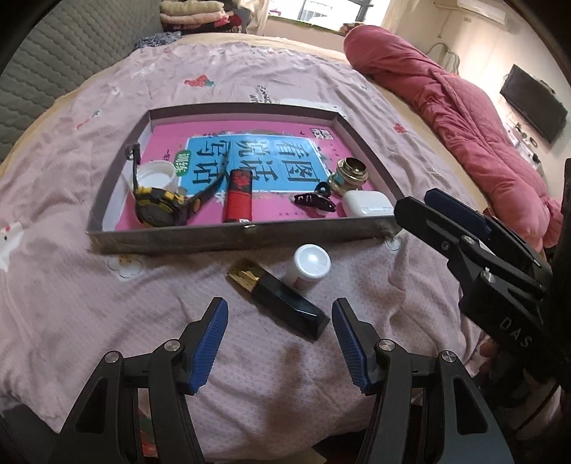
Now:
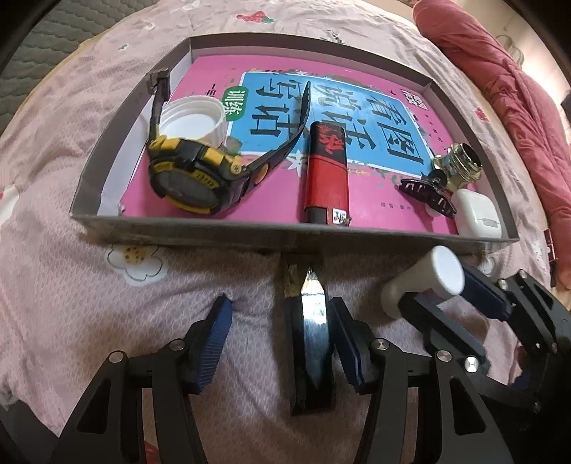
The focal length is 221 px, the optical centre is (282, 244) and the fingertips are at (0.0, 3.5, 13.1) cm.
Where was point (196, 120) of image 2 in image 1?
[158, 176]
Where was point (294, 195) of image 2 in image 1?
[219, 215]
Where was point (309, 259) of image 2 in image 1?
[235, 253]
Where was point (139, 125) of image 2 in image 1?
[121, 180]
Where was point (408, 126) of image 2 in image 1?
[310, 157]
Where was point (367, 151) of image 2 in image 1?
[271, 182]
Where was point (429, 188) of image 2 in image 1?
[314, 196]
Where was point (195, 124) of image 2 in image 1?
[157, 179]
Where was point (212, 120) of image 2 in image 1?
[168, 176]
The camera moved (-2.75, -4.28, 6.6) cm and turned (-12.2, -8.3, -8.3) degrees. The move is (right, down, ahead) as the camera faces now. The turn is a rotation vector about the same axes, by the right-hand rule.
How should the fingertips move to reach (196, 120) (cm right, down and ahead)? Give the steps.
In image 1: (158, 176)
Lens distortion: too large to triangulate
Estimated depth ≈ 11.4 cm
Right of the camera ≈ -5.3 cm
Down from the camera ≈ -7.7 cm
Offset = (right, down, depth) - fingertips = (-5.3, -7.7, 11.4) - (0.0, 3.5, 13.1) = (-5.3, -11.2, -1.7) cm
Would closing now pinch that exact spot? no
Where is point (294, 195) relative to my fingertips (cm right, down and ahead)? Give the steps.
In image 1: (219, 215)
Lens distortion: small
Without the rotation = (219, 215) rotated by (12.2, 8.3, 8.3) degrees = (258, 160)
Parallax in x = 258 - 294 = -36 px
Pixels from centre = 258 - 282 = -24 px
Depth = (focal length × move right - pixels from centre × move ahead) / parallax = (221 × (-2.75) - (-24) × 6.6) / (-36) = (-607.75 - (-158.4)) / (-36) = -449.35 / (-36) = 12.5 cm
Right of the camera = (x - centre x) × depth / focal length = (294 - 282) × 12.5 / 221 = 0.7 cm
Down from the camera = (y - centre y) × depth / focal length = (195 - 244) × 12.5 / 221 = -2.8 cm
Offset = (right, down, depth) - fingertips = (0.7, -2.8, 12.5) - (0.0, 3.5, 13.1) = (0.7, -6.3, -0.6) cm
Would closing now pinch that exact spot? no
